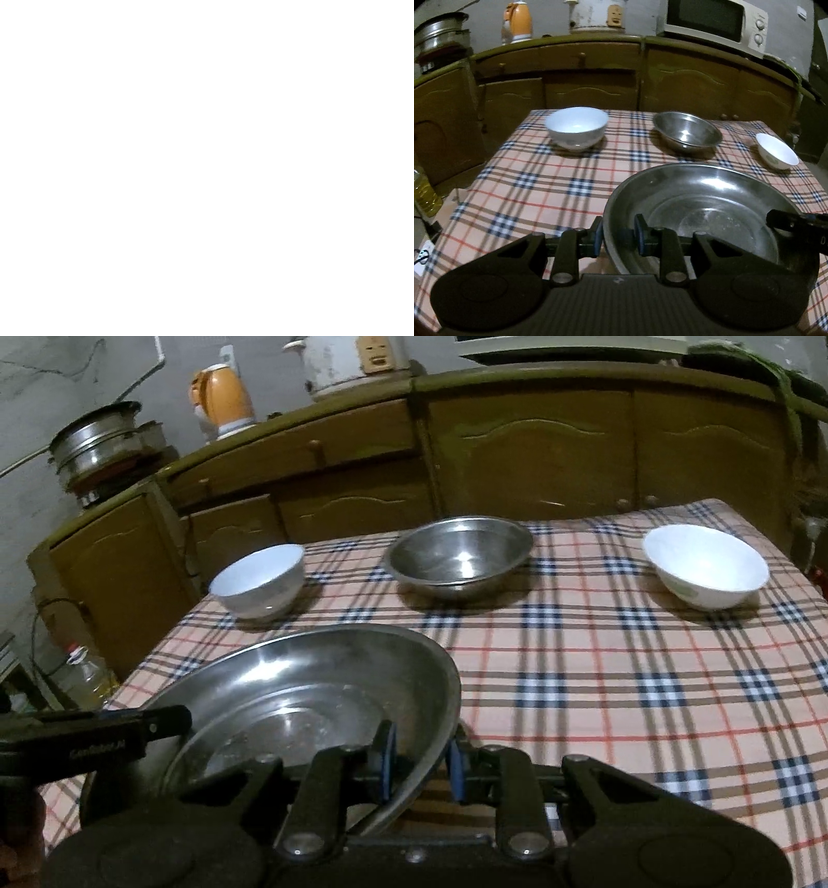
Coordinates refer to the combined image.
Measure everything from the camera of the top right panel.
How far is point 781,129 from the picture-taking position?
0.67 m

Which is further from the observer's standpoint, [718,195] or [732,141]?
[732,141]

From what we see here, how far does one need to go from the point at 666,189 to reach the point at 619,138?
0.840 feet

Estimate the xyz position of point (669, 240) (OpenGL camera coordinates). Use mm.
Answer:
(25, -32, -92)

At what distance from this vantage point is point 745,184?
0.684 feet

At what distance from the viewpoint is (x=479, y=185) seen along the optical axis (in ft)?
0.91

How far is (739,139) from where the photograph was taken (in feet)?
1.60

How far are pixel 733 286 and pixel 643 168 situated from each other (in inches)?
12.43

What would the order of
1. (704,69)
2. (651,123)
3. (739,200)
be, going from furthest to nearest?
(704,69) → (651,123) → (739,200)

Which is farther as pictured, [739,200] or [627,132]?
[627,132]

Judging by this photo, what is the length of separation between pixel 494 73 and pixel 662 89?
2.351 feet

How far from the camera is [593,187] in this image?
12.45 inches

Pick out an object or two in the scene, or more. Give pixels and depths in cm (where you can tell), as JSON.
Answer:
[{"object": "smaller steel bowl", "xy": [687, 131], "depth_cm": 46.0}, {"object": "microwave", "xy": [716, 21]}, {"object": "plaid tablecloth", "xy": [530, 186], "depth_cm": 30.3}, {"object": "orange kettle", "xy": [517, 21]}, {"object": "large steel basin", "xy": [706, 207], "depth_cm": 20.6}, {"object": "shallow white bowl", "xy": [776, 151], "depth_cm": 42.9}]

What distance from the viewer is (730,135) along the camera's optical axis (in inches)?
19.44

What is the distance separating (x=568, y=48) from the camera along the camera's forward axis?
1.825 feet

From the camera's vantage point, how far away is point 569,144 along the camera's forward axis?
339 mm

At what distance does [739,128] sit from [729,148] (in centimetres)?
18.9

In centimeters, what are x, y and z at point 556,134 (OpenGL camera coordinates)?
(-11.3, 7.4, -32.1)
